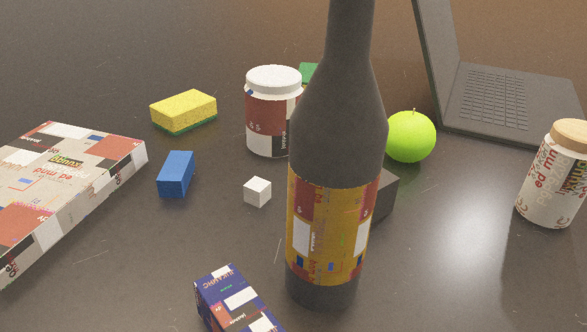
Distance between the laptop seen at (487, 88) and the sponge seen at (183, 112) please
Report lengths in m. 0.598 m
How far away from the viewer does the jar seen at (271, 108) sit, in m? 0.542 m
Say the depth of point (152, 302). Report lengths in m. 0.382 m
Which has the larger depth value, the sponge seen at (183, 112) or the laptop seen at (487, 88)? The laptop
Looking at this photo, is the block seen at (257, 191) farther from the camera than point (243, 39)? Answer yes or no. No
Depth ordering question: point (583, 203) in front of point (0, 256) relative to the camera? Answer yes or no. No
